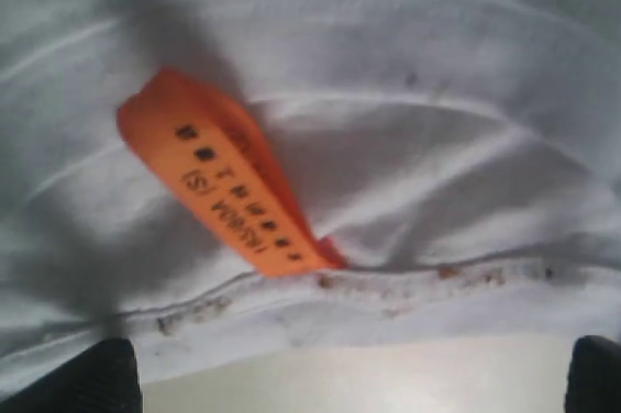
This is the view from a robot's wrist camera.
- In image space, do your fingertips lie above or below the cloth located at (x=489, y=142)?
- Below.
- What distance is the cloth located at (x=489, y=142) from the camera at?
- ~10.0 cm.
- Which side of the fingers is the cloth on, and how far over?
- 2.4 cm right.
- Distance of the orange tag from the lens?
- ~8.8 cm.
